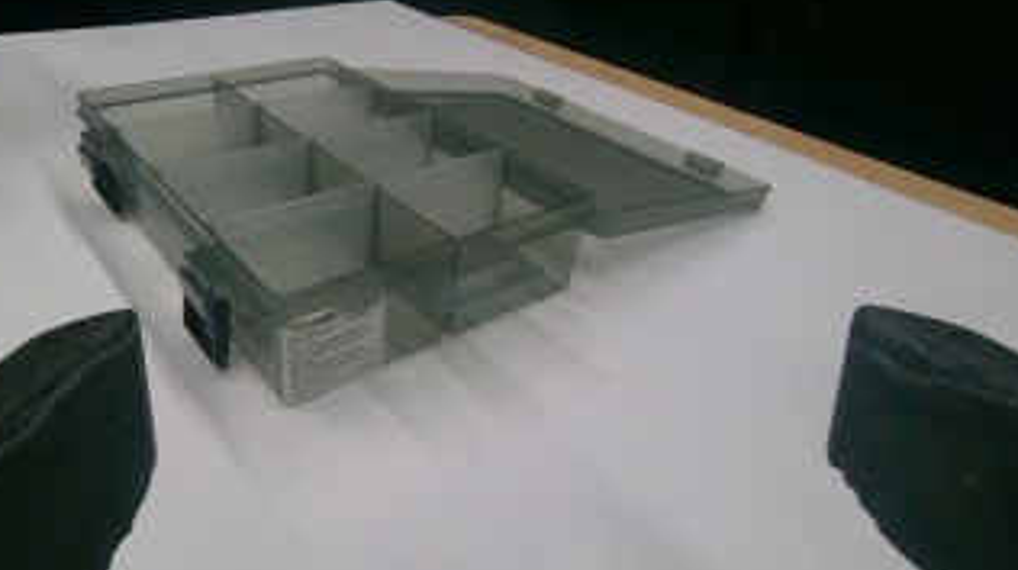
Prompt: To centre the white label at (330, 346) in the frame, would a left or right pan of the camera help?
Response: Left.

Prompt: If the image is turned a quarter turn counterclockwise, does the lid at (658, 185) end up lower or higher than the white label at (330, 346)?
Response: Higher.

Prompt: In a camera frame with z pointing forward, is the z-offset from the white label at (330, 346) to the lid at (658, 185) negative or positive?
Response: Positive.

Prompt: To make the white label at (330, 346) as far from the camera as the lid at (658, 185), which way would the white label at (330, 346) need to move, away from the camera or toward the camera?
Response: Away from the camera.

